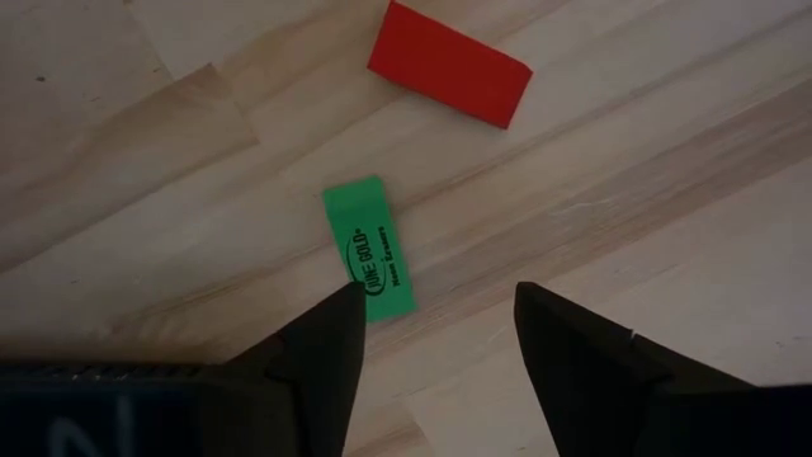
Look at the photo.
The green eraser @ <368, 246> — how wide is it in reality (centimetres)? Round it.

About 2 centimetres, judging by the image.

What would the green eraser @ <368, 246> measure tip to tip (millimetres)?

Around 50 millimetres long.

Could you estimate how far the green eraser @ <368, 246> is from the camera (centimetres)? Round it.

Somewhere near 14 centimetres.

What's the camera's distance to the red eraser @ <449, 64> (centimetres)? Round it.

It's roughly 12 centimetres from the lens.

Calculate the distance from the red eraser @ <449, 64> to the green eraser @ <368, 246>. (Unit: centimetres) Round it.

About 6 centimetres, straight-line.

